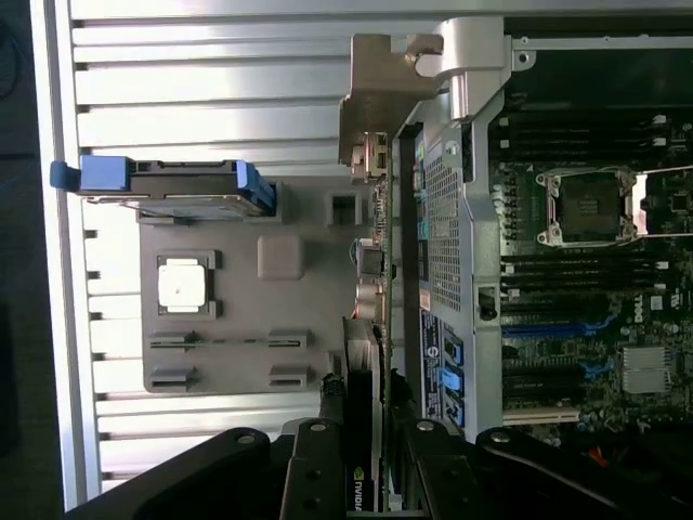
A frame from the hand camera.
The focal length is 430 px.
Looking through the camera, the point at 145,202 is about 26.9 centimeters away.
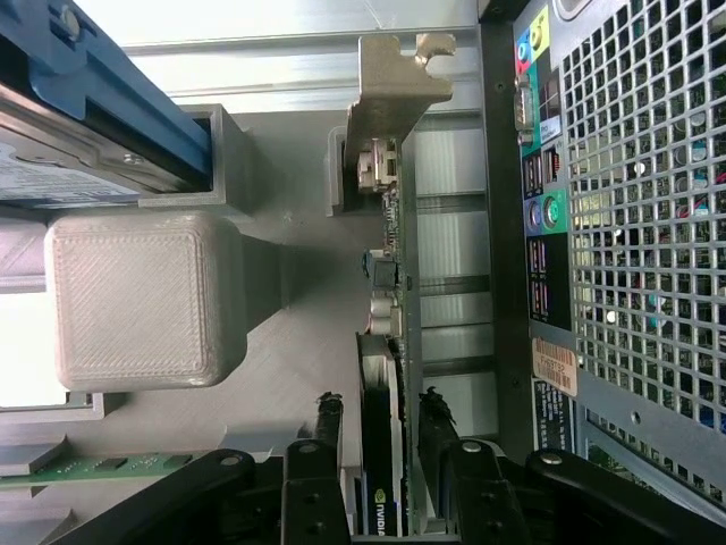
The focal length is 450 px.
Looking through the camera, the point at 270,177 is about 20.8 centimeters away.
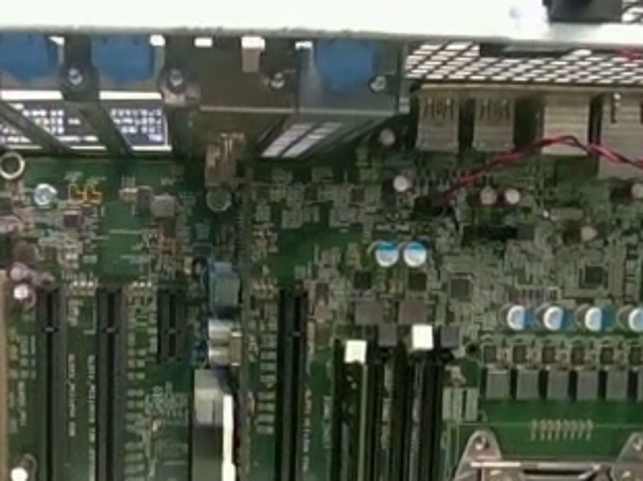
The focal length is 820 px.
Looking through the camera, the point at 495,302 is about 28.9 centimeters away.
